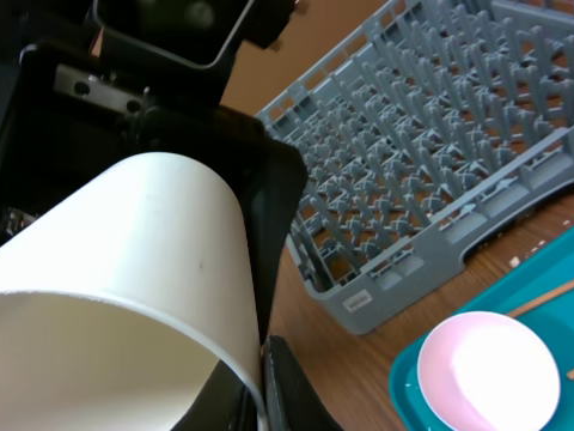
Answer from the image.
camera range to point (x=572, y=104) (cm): 48
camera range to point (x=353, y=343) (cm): 53
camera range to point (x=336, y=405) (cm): 49
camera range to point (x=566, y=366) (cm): 39
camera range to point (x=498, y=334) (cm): 40
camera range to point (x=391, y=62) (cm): 77
